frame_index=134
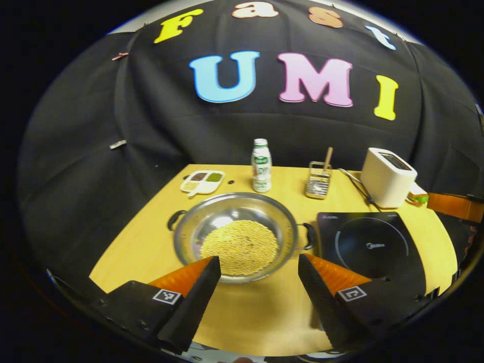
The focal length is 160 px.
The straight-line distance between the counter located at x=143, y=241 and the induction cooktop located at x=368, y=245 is 592 mm.
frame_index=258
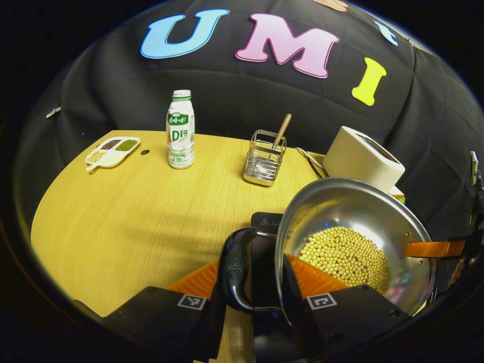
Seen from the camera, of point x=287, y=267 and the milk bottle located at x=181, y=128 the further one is the milk bottle located at x=181, y=128.
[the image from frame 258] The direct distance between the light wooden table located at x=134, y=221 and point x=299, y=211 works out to 267 mm.
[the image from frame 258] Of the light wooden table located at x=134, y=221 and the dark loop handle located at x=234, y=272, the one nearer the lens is the dark loop handle.
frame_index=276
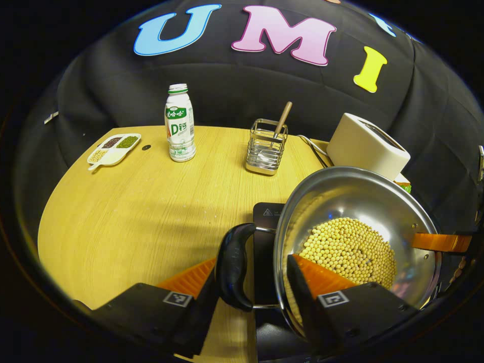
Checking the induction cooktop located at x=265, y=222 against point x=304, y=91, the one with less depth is the induction cooktop located at x=265, y=222.
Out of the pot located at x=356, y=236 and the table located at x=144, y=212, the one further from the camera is the table.
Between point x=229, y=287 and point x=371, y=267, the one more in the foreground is point x=229, y=287.
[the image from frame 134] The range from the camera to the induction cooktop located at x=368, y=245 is 245 mm.
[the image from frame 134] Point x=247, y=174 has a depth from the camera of 702 mm.
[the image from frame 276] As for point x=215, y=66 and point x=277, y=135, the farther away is point x=215, y=66.
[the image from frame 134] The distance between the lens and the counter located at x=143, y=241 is 387 mm.
